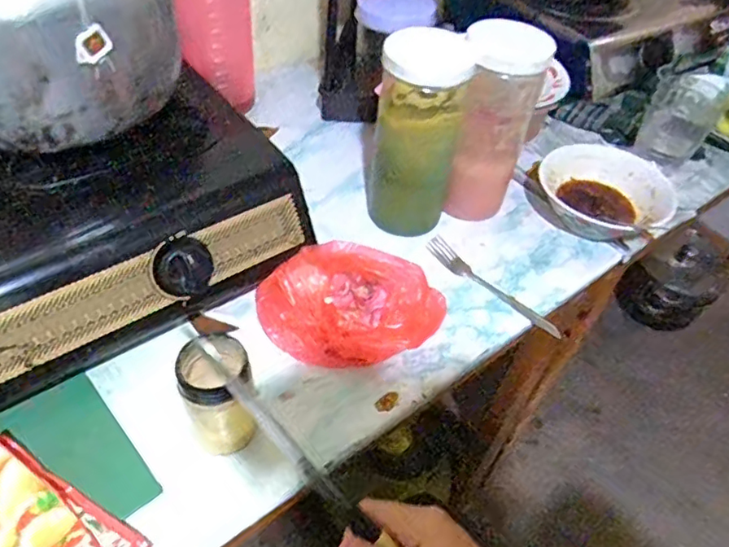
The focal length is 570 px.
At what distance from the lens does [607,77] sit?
865 mm

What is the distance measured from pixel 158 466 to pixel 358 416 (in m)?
0.173

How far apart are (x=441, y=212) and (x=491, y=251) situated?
0.259 feet

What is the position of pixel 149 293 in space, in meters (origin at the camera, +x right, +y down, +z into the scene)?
(-0.189, 0.018, 0.504)

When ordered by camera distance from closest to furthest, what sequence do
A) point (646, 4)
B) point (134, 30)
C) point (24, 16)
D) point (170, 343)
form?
1. point (24, 16)
2. point (134, 30)
3. point (170, 343)
4. point (646, 4)

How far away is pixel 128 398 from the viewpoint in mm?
506

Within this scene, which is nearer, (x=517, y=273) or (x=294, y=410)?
(x=294, y=410)

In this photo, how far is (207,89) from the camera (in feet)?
1.903

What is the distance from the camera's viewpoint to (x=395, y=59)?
550 millimetres

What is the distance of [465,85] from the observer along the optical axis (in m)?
0.572

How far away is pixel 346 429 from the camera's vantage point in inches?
20.20

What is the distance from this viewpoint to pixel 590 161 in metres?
0.732

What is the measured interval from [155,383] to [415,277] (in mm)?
266

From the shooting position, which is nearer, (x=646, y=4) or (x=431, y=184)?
(x=431, y=184)

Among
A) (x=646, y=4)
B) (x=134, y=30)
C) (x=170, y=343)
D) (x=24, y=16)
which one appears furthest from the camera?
(x=646, y=4)

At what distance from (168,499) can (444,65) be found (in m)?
0.464

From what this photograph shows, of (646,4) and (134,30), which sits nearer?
(134,30)

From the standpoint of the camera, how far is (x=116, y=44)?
1.508 ft

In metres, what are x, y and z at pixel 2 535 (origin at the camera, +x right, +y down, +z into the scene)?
(-0.255, 0.184, 0.402)

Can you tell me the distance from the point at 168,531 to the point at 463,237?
43.4 cm

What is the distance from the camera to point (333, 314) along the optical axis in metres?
0.570

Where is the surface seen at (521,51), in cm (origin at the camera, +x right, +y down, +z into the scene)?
(15.8, -22.4, 57.9)

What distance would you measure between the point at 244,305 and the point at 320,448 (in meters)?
0.168
